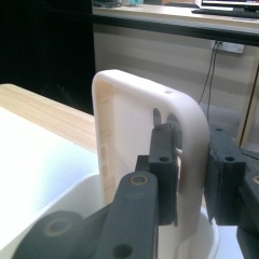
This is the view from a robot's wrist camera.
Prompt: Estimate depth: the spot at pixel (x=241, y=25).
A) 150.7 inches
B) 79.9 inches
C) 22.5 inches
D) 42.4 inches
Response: D

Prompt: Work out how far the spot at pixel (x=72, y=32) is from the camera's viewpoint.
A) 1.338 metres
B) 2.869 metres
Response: A

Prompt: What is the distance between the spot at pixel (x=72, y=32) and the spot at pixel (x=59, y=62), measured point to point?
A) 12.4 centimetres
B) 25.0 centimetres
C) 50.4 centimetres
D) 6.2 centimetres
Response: B

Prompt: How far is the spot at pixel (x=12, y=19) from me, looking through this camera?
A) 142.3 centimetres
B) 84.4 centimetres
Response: A

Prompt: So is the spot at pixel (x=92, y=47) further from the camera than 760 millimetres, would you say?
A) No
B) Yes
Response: B

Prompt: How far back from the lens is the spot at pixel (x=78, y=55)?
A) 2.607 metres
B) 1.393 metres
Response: B

